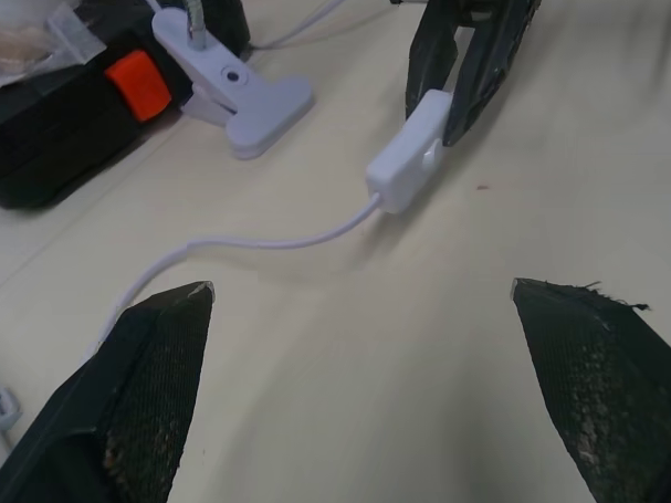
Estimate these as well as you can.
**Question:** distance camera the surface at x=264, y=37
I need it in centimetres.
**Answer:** 38.5

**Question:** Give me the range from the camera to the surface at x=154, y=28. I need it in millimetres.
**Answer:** 289

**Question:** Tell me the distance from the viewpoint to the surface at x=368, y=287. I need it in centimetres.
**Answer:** 20.4

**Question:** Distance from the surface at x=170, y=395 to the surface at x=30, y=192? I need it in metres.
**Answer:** 0.287

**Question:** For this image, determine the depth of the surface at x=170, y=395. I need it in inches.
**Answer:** 2.9

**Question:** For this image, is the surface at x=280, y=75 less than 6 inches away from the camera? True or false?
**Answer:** False.

